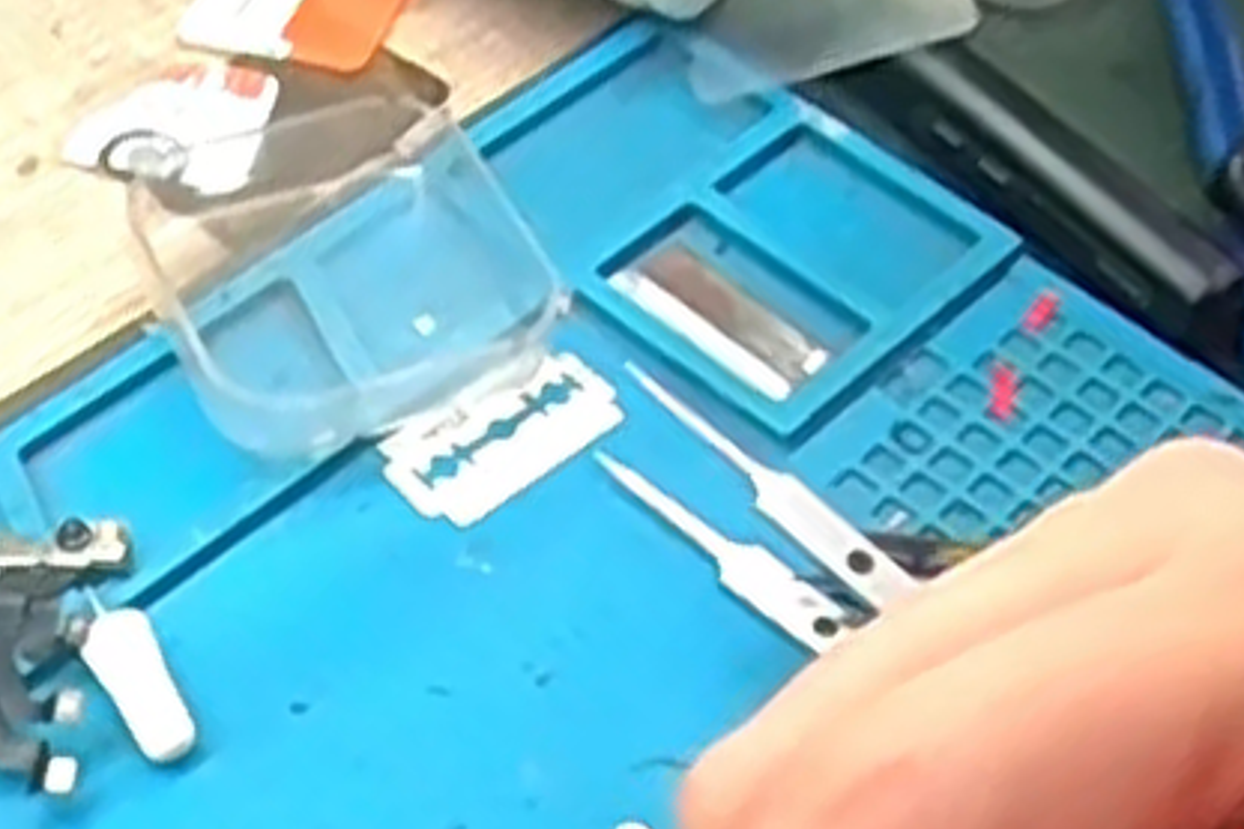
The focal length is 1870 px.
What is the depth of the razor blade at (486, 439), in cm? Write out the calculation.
Edge pixels: (401, 496), (610, 383)
True size ≈ 4.0 cm
Apparent size = √((610 − 401)² + (496 − 383)²) = 238 px
Depth = focal length × true size ÷ apparent size = 1870 × 4.0 ÷ 238 = 31.4 cm
